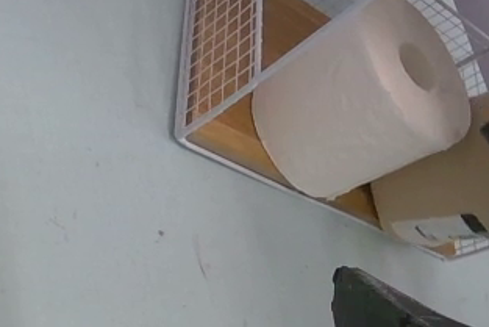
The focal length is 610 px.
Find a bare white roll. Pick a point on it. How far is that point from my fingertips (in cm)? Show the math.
Where the fingertips would meet: pixel (152, 282), depth ≈ 14.9 cm
Bare white roll: pixel (371, 102), depth ≈ 36.9 cm
Forward = object depth - fingertip depth = 36.9 - 14.9 = 22.0 cm
Right of the fingertips ≈ 13.0 cm
Down from the fingertips ≈ -8.3 cm
Straight-line distance = √(forward² + right² + down²) = √(22.0² + 13.0² + (-8.3)²) = 26.9 cm
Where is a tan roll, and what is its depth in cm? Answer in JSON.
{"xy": [455, 196], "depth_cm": 41.9}
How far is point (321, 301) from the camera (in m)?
0.439
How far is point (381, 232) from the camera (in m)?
0.508
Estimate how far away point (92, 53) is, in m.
0.396
